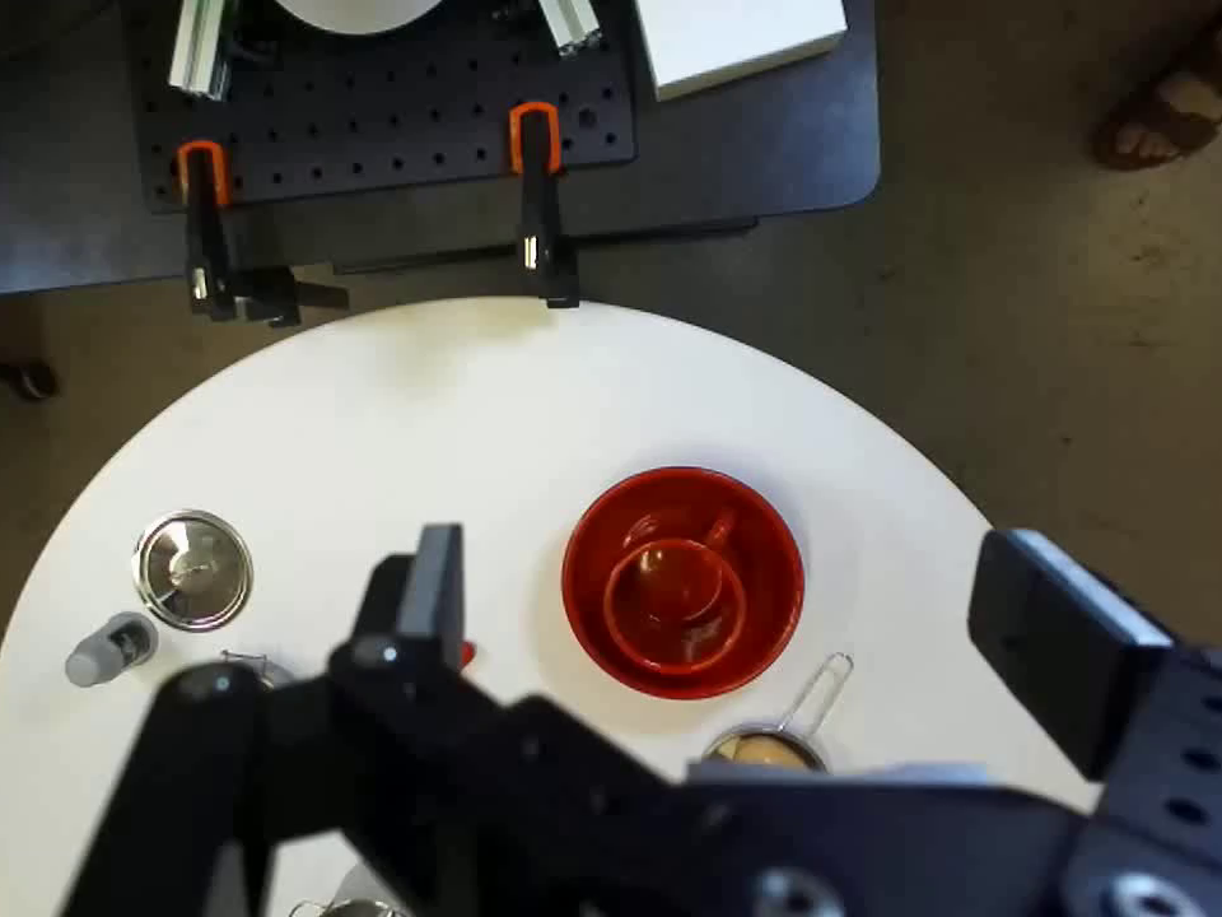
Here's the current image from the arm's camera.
I want to know how far the table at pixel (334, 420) is from the lid at pixel (194, 571). Measure in inches. 6.8
How much jaw opening does the lid require? Measure in inches. 3.8
